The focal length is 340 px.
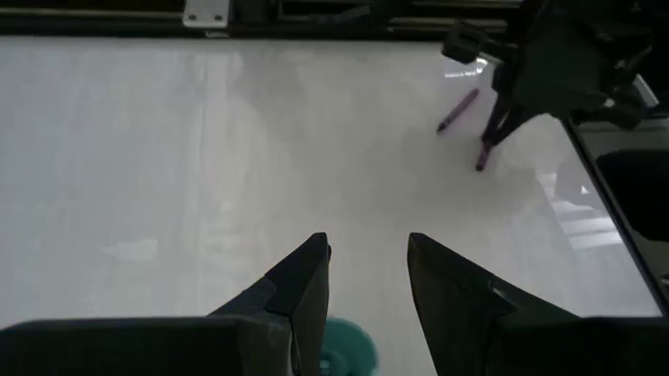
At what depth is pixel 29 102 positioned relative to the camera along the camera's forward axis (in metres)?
0.356

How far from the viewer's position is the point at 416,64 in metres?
0.472

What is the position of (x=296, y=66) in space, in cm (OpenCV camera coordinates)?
(-5.3, -16.2, 43.9)

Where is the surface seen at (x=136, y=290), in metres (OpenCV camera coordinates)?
(-0.165, 0.082, 0.275)

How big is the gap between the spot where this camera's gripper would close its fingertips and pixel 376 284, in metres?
0.202

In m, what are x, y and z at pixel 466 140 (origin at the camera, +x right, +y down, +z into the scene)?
(0.155, -0.061, 0.404)

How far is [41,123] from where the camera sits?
0.346 metres

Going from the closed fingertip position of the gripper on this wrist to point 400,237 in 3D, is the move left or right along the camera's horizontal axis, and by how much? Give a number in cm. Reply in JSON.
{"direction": "right", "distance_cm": 5.1}

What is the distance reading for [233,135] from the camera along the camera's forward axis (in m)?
0.369

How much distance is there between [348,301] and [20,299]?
259mm

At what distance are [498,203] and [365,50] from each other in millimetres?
273

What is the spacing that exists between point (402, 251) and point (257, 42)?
336 millimetres

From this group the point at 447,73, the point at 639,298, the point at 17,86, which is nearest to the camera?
the point at 639,298

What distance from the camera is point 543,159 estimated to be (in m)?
0.403

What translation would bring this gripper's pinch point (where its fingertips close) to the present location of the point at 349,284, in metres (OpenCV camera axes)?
(0.001, 0.063, 0.188)

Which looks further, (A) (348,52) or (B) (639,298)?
(A) (348,52)

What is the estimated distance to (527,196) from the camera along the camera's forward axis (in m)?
0.371

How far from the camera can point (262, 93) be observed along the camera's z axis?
0.406 meters

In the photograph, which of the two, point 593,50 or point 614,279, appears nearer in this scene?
point 593,50

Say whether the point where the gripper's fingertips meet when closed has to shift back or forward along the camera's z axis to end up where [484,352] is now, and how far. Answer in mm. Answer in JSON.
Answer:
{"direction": "back", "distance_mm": 48}

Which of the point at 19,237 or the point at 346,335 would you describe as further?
the point at 19,237

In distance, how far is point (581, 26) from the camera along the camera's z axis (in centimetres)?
26.4

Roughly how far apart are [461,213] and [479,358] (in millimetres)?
304

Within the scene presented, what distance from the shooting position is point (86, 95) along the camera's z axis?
0.371 m

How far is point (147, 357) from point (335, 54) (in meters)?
0.471

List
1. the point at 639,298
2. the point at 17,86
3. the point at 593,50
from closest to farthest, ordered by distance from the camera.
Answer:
the point at 593,50, the point at 639,298, the point at 17,86
